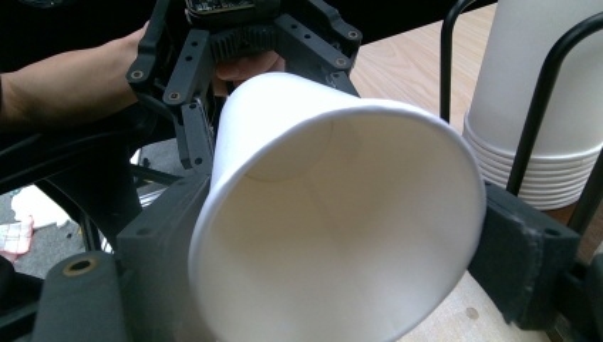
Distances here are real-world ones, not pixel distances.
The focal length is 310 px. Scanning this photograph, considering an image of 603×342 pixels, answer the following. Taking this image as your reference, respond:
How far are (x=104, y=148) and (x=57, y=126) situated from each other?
0.148ft

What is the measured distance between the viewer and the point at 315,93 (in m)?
0.075

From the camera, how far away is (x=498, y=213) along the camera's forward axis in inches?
2.83

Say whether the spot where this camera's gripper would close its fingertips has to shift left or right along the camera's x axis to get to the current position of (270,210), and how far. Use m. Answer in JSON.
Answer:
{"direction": "left", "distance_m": 0.020}

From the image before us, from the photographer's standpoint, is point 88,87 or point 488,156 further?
point 88,87

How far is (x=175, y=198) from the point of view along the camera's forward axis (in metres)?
0.073

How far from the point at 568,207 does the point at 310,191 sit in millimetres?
170

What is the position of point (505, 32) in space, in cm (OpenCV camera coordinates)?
(10.2, -6.9, 15.3)

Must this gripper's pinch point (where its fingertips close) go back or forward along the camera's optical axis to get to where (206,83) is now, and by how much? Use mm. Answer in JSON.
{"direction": "forward", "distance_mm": 42}

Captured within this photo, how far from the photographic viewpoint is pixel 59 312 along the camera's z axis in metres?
0.047

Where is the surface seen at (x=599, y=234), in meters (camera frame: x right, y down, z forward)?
(0.167, 0.036, 0.172)

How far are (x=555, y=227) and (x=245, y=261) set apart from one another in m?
0.076

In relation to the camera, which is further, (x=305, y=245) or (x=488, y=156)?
(x=488, y=156)

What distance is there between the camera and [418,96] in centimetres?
33.7

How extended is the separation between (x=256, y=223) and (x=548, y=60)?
0.439 feet

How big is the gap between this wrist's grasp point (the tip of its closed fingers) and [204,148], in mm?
47

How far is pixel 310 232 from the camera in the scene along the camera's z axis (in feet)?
0.363

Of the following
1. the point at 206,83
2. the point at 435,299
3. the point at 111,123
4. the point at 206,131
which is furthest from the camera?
the point at 111,123

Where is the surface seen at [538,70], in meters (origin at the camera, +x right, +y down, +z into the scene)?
(0.113, -0.047, 0.145)

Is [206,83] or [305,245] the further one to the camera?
[206,83]

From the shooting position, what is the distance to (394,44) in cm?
45.0

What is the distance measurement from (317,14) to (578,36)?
0.368 ft

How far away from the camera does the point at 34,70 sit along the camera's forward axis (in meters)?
0.285

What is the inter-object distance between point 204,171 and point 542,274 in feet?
0.325

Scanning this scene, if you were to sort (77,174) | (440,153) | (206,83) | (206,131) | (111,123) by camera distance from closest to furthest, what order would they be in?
1. (440,153)
2. (206,131)
3. (206,83)
4. (111,123)
5. (77,174)

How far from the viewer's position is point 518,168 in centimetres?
16.1

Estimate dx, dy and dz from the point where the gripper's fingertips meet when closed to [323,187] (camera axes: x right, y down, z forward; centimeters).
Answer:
(0.1, 0.0, 1.7)
